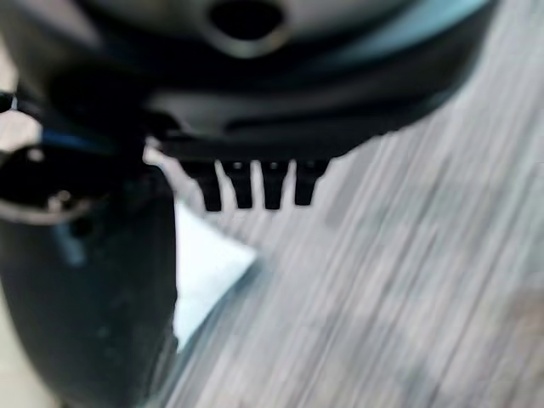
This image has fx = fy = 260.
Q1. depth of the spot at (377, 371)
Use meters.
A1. Around 0.338 meters

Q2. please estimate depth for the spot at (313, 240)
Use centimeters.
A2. Around 42.2 centimeters

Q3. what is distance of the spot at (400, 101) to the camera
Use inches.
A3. Around 2.3 inches

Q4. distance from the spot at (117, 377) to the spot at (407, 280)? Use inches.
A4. Around 14.1 inches

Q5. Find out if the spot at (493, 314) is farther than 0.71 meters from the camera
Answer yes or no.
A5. No

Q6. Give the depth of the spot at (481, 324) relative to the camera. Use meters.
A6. Around 0.307 meters

